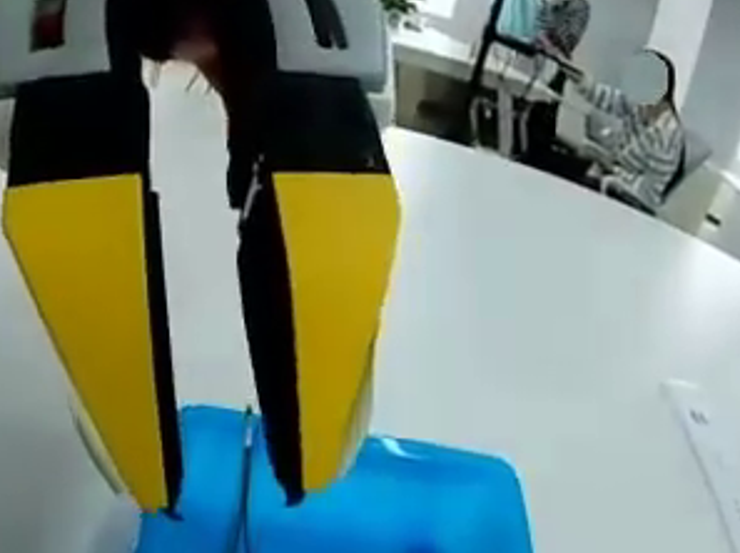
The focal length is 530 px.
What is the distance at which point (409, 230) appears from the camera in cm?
44.1

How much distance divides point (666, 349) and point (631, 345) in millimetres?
53

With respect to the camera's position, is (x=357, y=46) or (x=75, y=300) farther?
(x=357, y=46)

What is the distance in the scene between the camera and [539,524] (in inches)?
8.83

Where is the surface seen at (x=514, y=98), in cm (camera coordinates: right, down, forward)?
(66.1, -78.8, 218.5)

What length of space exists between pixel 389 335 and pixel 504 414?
0.268 feet

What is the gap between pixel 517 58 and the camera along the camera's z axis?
199.9 cm

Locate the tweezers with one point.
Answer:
(245, 494)

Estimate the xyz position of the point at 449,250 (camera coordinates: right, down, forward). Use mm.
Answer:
(66, -23, 434)

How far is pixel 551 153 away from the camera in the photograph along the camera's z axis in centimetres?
235.9

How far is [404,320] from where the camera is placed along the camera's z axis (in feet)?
1.08

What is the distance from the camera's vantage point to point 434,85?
2.66m

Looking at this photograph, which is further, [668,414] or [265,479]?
[668,414]

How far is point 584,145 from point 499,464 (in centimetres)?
245.5

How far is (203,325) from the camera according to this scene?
271mm

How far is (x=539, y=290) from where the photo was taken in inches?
16.73

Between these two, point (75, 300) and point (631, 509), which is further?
point (631, 509)
